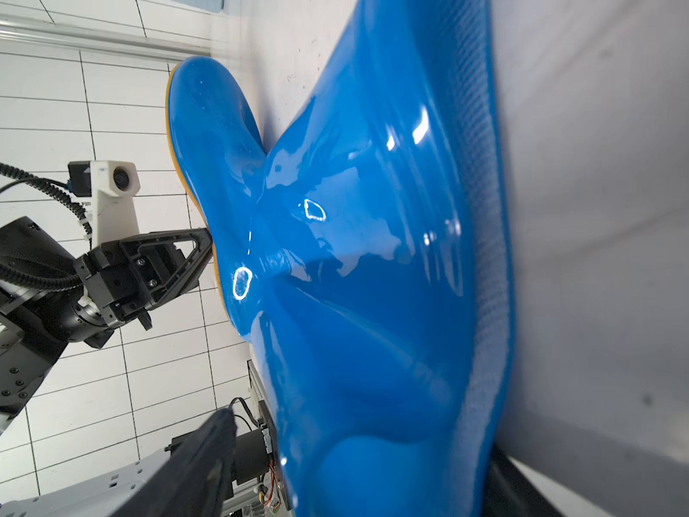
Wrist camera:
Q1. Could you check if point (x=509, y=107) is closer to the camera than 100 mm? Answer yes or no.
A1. yes

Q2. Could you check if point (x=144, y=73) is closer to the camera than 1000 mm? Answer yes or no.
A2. yes

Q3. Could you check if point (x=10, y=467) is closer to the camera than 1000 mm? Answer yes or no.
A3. yes

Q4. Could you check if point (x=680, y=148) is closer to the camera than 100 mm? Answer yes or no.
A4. yes

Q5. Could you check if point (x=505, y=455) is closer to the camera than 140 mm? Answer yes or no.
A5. yes

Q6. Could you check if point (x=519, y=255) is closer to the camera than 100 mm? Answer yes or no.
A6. yes

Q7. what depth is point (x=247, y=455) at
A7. 434 mm

